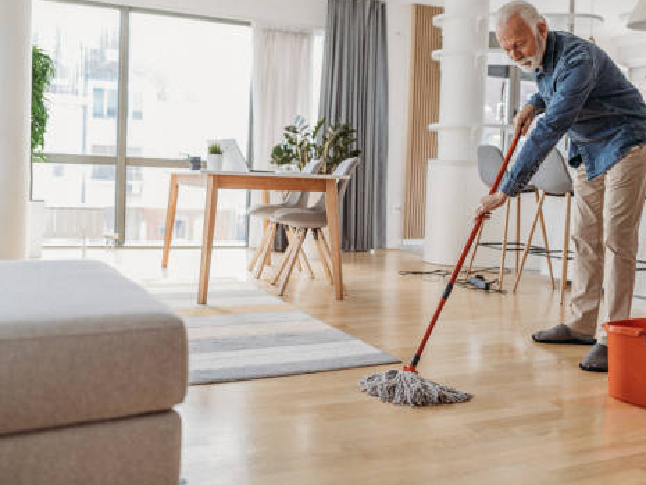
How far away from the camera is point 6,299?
1200 mm

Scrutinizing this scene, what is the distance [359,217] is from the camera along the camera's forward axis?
6.79 m

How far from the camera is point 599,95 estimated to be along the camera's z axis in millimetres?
2442

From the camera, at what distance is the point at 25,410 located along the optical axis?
40.6 inches

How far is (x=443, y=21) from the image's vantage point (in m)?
5.70

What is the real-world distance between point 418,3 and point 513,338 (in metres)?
5.03

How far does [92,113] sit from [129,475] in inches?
218

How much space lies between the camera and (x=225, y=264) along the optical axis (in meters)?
5.22

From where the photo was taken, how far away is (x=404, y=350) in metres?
2.64

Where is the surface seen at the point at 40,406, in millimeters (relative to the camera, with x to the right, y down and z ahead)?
(-443, 257, 1044)

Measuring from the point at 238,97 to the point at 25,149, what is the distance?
9.29ft

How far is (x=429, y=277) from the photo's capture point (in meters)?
4.84

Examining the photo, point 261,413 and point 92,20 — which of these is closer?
point 261,413

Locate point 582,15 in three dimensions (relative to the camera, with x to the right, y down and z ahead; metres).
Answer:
(2.00, -1.75, 5.13)

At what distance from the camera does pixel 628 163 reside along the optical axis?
2460 mm

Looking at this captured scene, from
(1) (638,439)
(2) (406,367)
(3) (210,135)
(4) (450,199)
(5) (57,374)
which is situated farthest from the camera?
(3) (210,135)

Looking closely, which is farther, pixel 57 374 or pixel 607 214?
pixel 607 214

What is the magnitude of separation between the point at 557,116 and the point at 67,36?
500 cm

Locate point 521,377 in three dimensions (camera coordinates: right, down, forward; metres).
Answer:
(0.69, 0.47, 2.34)

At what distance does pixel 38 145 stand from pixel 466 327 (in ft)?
12.9

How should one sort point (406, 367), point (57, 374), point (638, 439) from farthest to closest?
point (406, 367) → point (638, 439) → point (57, 374)

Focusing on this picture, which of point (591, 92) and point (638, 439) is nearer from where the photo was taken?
point (638, 439)

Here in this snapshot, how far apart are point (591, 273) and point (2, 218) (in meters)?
3.41
